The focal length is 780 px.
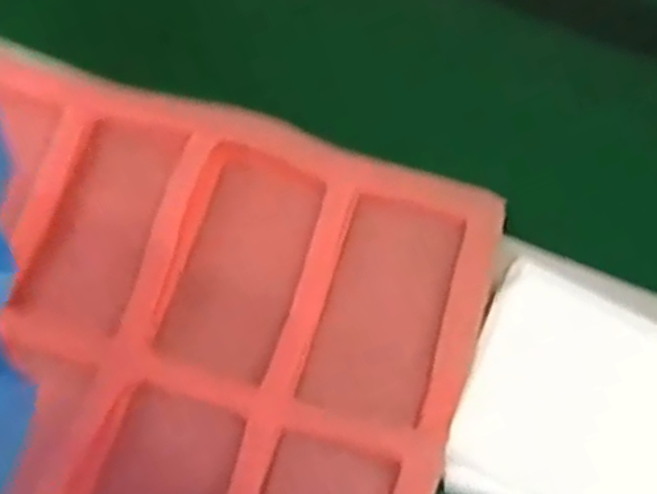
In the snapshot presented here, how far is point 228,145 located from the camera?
498mm

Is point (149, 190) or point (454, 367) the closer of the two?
point (454, 367)

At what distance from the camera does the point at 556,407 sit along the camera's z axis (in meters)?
0.450

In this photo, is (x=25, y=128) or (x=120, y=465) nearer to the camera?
(x=120, y=465)

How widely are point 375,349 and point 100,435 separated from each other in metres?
0.163

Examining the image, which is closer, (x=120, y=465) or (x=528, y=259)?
(x=120, y=465)

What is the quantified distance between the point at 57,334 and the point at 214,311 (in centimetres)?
9.4

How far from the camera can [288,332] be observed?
0.457 m

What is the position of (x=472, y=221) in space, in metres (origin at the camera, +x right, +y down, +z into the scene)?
(0.090, -0.016, 0.480)

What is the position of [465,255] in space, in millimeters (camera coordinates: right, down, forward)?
(84, 6, 473)

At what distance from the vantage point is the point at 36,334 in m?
0.464

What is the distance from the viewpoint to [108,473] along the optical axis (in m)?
0.426

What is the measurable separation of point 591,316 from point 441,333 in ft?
0.318

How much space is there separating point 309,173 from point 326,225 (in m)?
0.036

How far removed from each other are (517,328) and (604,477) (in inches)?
3.95

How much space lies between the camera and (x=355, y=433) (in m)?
0.436

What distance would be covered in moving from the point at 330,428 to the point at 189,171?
18.5 centimetres

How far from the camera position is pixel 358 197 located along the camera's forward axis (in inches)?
19.06

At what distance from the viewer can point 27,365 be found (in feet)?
1.489

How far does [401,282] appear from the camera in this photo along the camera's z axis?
47.1cm

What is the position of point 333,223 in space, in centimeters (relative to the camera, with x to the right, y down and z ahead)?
(0.3, -1.4, 48.0)
